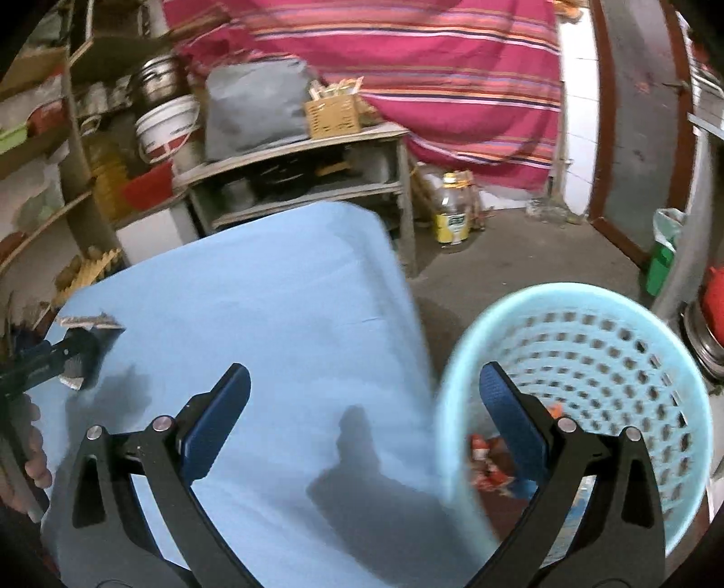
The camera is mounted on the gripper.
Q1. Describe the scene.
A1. A table with a plain blue cover stands beside a light blue basket with holes, and black gripper fingers with dark blue pads reach in from the bottom. Behind them, cluttered shelves hold pots, buckets and other household items. A striped pink-red cloth hangs at the back, near a door with a brown frame.

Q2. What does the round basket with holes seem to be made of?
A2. Light blue plastic

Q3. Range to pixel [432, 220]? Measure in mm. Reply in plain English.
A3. Roughly 1167 mm.

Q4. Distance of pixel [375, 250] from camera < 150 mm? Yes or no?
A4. no

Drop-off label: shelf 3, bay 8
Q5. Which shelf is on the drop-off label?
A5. The label says shelf 3.

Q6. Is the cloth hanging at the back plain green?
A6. No, the hanging cloth is pinkish red with stripes.

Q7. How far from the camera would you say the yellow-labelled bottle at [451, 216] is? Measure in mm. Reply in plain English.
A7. The yellow-labelled bottle at [451, 216] sits about 1077 mm away.

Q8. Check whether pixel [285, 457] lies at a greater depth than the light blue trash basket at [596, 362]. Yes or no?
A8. no

